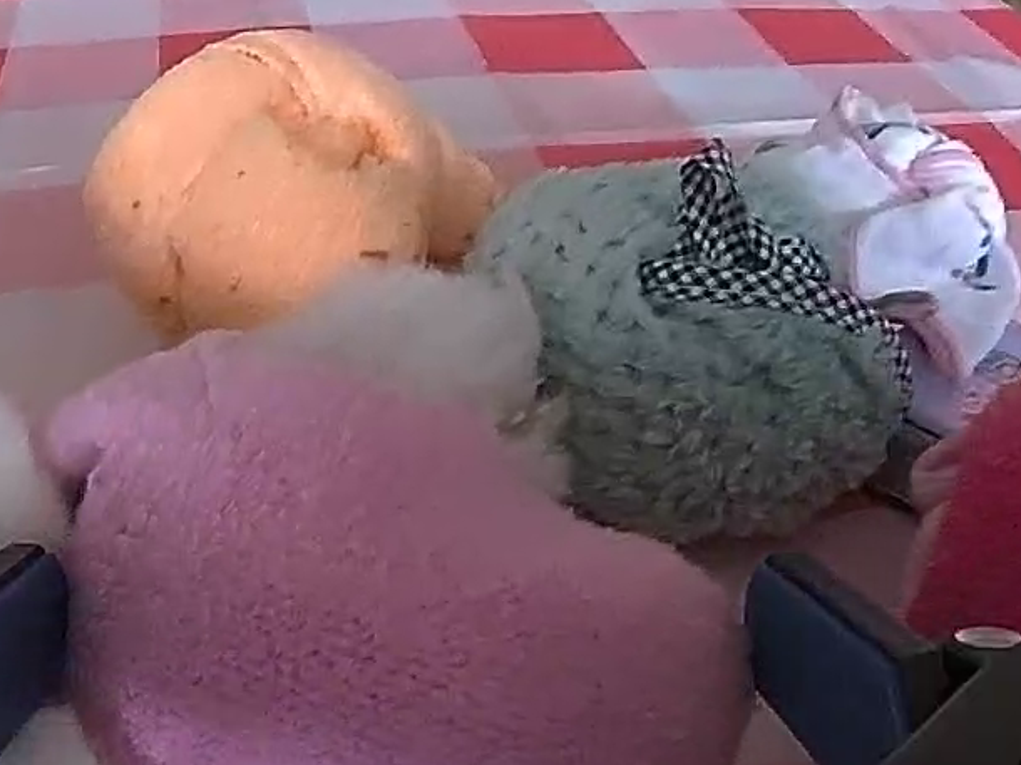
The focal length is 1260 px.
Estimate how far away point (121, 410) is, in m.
0.135
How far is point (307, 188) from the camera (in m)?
0.216
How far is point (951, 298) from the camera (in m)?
0.213
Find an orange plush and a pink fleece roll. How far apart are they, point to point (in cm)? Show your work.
Orange plush: pixel (275, 164), depth ≈ 21.7 cm
Pink fleece roll: pixel (348, 640), depth ≈ 11.9 cm
Gap across the image ≈ 5.7 cm
Depth gap = 21.7 - 11.9 = 9.8 cm
Total distance = √(gap across the image² + depth gap²) = √(5.7² + 9.8²) = 11.3 cm
